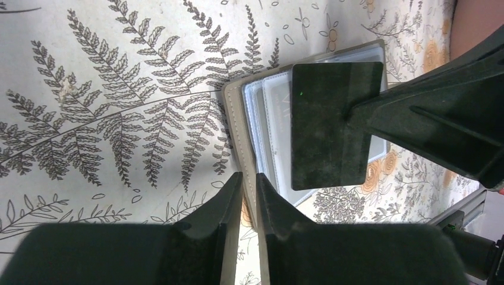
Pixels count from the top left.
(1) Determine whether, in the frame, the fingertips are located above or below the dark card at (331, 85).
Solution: below
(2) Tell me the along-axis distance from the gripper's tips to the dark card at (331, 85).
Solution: around 4.8 centimeters
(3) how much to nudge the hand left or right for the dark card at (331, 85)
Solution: 5.0 centimeters right
